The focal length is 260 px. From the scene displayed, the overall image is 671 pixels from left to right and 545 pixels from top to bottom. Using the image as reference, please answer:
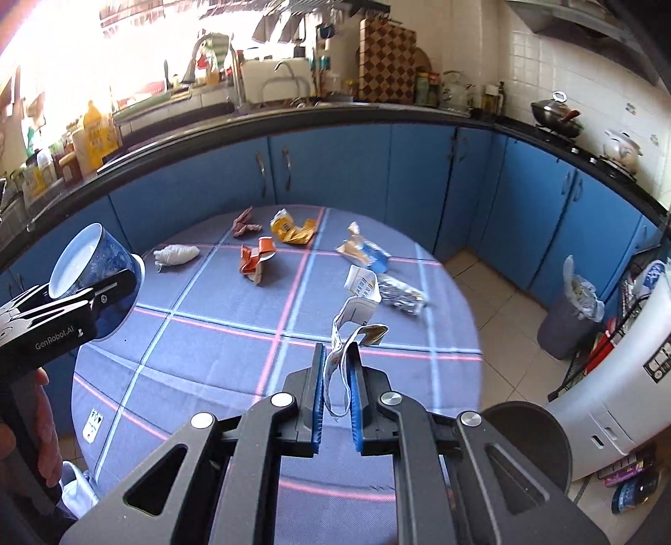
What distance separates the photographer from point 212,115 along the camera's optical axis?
29.77 inches

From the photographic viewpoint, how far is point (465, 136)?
2.703 ft

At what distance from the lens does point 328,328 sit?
0.289 meters

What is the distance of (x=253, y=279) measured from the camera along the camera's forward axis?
0.341 meters

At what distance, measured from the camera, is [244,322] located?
0.971 feet

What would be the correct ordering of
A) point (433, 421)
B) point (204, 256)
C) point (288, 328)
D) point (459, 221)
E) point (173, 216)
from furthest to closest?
point (459, 221)
point (173, 216)
point (204, 256)
point (288, 328)
point (433, 421)

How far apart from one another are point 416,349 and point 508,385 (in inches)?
33.96

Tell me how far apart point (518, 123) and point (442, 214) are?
1001 millimetres

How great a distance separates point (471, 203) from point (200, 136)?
1.230 meters

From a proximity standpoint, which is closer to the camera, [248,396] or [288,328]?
[248,396]

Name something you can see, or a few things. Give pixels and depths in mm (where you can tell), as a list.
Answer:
- yellow wrapper (292, 229): 416 mm
- pink scrap (243, 224): 431 mm
- dark round bin (529, 440): 260 mm
- blue-and-tan carton (365, 252): 372 mm
- crumpled white paper wrapper (357, 323)
- silver wrapper (401, 296): 286 mm

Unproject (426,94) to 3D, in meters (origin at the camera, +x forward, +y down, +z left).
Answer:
(1.138, -1.115, -0.536)

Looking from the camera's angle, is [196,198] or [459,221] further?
[459,221]

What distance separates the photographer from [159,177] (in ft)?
1.324

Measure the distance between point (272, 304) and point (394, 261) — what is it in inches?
7.35

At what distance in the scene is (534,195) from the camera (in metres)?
0.877

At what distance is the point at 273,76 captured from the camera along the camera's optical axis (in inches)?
28.44

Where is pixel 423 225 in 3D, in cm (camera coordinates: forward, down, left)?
(102.5, -24.8, -37.1)
